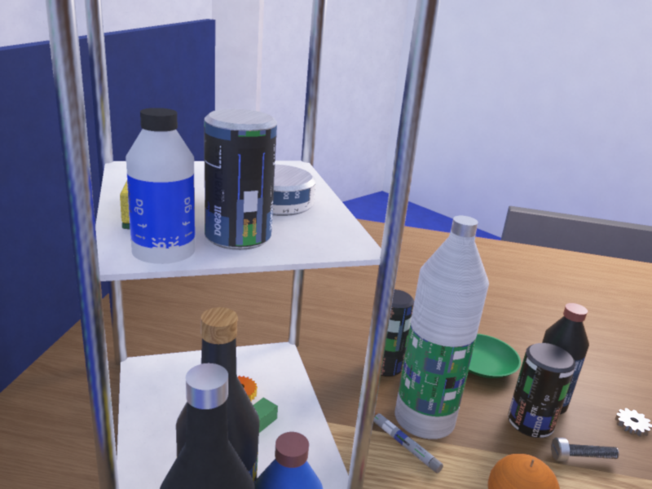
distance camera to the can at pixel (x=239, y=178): 0.514 metres
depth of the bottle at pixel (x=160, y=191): 0.481 metres
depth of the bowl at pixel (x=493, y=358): 0.975 metres
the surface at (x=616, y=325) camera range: 1.118 metres
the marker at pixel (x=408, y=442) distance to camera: 0.764 metres
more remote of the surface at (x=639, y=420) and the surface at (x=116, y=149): the surface at (x=116, y=149)
